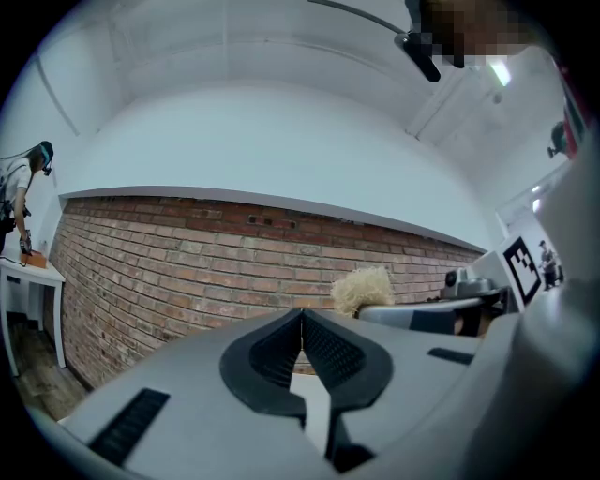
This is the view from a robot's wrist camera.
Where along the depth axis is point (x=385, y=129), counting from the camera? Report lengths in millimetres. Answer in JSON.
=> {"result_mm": 1095}
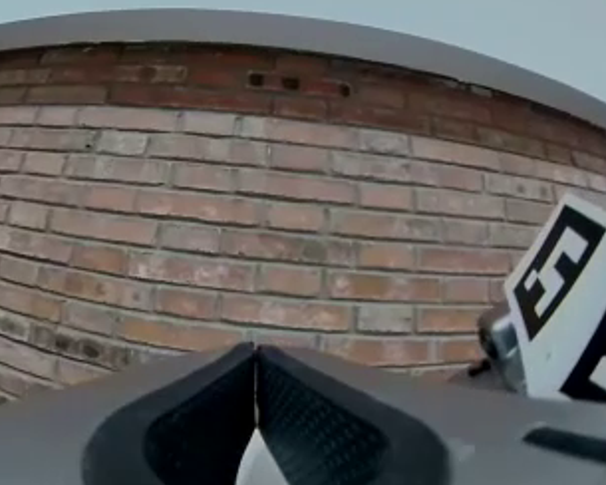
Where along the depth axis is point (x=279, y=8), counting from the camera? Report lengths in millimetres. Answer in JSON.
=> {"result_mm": 450}
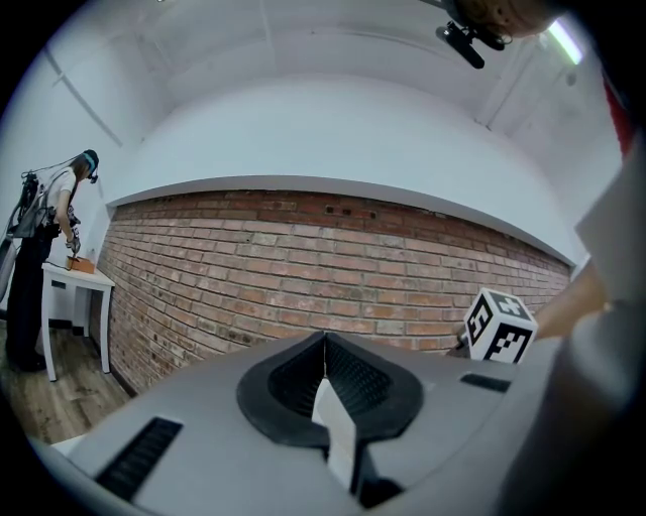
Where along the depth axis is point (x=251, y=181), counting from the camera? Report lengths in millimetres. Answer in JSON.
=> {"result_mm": 604}
